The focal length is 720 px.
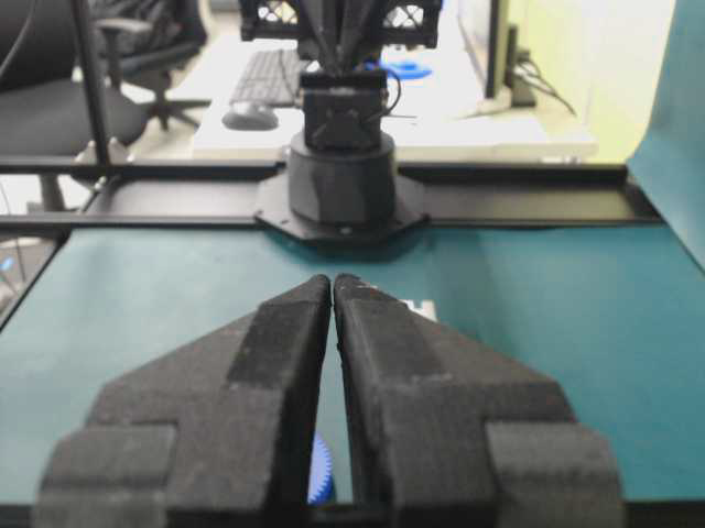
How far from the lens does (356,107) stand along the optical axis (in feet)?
2.23

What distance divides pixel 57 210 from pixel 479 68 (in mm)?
746

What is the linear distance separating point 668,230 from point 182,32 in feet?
7.53

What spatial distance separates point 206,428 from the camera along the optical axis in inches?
2.58

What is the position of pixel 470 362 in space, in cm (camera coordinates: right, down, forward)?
(1.3, 1.0, 7.8)

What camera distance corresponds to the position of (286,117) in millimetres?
1185

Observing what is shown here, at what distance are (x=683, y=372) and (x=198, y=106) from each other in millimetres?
2908

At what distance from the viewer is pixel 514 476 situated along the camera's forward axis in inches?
2.37

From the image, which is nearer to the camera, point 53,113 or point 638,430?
point 638,430

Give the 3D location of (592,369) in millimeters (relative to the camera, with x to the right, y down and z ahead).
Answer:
(200, 78, 587)

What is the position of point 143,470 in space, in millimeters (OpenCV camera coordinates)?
(-18, 17, 61)

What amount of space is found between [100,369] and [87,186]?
44.5 centimetres

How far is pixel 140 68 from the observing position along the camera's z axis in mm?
2596

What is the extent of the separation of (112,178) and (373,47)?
52.2cm

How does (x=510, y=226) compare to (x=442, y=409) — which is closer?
(x=442, y=409)

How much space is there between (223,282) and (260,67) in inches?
33.39

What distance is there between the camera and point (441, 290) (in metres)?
0.69

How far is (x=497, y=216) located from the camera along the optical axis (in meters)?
0.83

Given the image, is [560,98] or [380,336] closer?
[380,336]

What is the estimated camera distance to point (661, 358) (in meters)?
0.60

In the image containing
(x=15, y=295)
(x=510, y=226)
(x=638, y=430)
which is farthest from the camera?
(x=510, y=226)

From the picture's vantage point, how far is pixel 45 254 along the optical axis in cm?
76.5

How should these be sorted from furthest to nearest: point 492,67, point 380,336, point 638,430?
point 492,67 > point 638,430 > point 380,336
